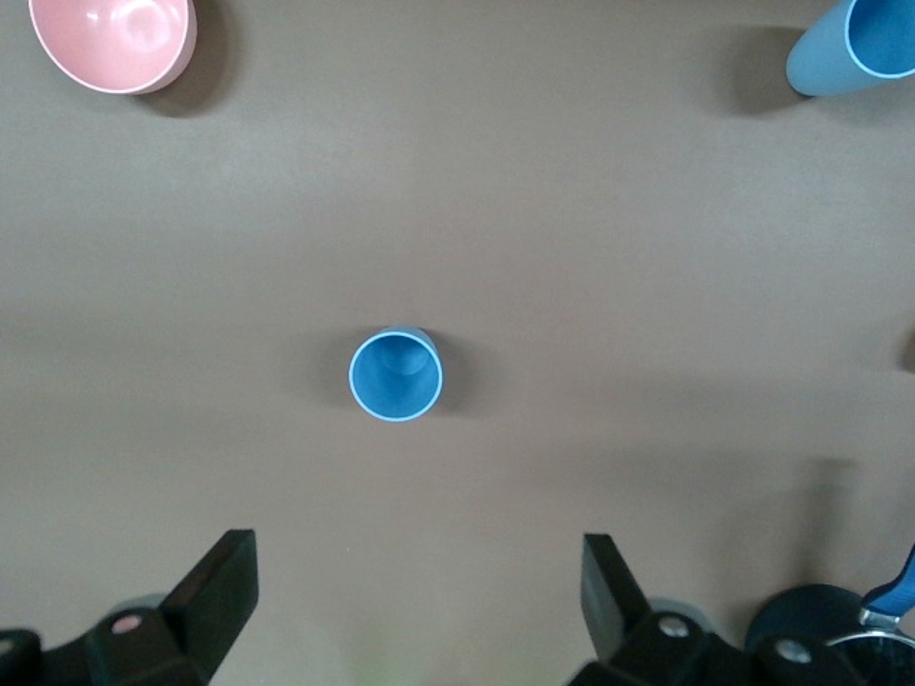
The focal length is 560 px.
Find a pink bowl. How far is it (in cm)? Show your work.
Position in the image: (113, 42)
Endpoints: (43, 47), (195, 47)
Size in pixels = 195 - 43 = 152 px
Physical size ≈ 12.8 cm
Depth = focal length · physical size / size in pixels = 560 · 12.8 / 152 = 47.2 cm
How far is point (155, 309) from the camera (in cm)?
57.0
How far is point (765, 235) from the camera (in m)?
0.540
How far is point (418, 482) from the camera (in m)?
0.601
